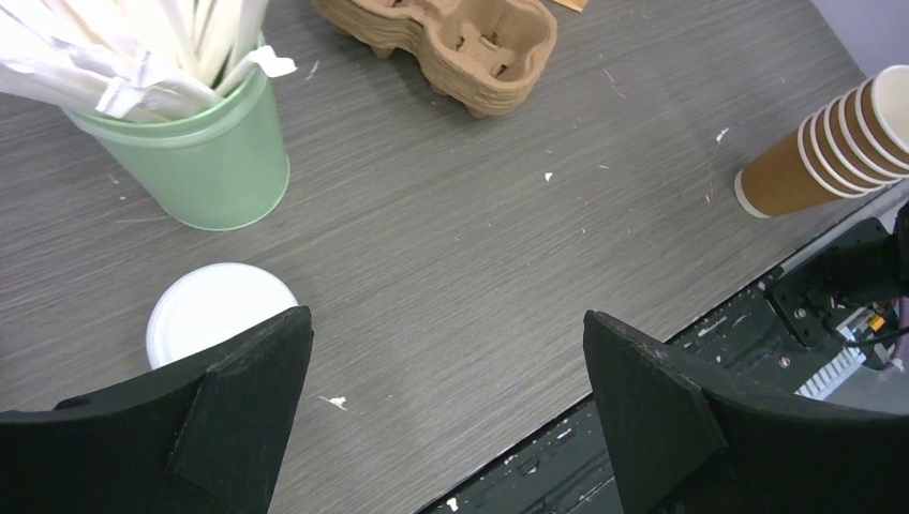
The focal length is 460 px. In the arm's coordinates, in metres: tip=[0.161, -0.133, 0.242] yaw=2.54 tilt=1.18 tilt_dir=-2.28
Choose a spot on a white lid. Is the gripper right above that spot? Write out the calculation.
White lid: pixel (228, 295)
Spot straight below the gripper: (379, 367)
Offset right in the image ≈ -0.106 m
Offset up in the image ≈ 0.041 m
Image right, in the arm's axes = (cos(yaw), sin(yaw)) = (cos(2.54), sin(2.54)) = (-0.824, 0.566)
Image up, in the arm's axes = (-sin(yaw), cos(yaw)) = (-0.566, -0.824)
Move = offset right * image right + offset up * image up = -0.106 * (-0.824, 0.566) + 0.041 * (-0.566, -0.824) = (0.064, -0.094) m
Target = tip + move = (0.161, -0.133) + (0.064, -0.094) = (0.225, -0.227) m
Distance to move = sqrt(0.064^2 + (-0.094)^2) = 0.114 m
Lined up (within 0.02 m)? 0.114 >= 0.02, so no
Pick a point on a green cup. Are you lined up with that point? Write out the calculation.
Green cup: pixel (206, 161)
Spot straight below the gripper: (379, 367)
Offset right in the image ≈ -0.114 m
Offset up in the image ≈ 0.105 m
Image right, in the arm's axes = (cos(yaw), sin(yaw)) = (cos(2.54), sin(2.54)) = (-0.824, 0.566)
Image up, in the arm's axes = (-sin(yaw), cos(yaw)) = (-0.566, -0.824)
Move = offset right * image right + offset up * image up = -0.114 * (-0.824, 0.566) + 0.105 * (-0.566, -0.824) = (0.035, -0.151) m
Target = tip + move = (0.161, -0.133) + (0.035, -0.151) = (0.196, -0.284) m
Distance to move = sqrt(0.035^2 + (-0.151)^2) = 0.155 m
Lined up (within 0.02 m)? 0.155 >= 0.02, so no
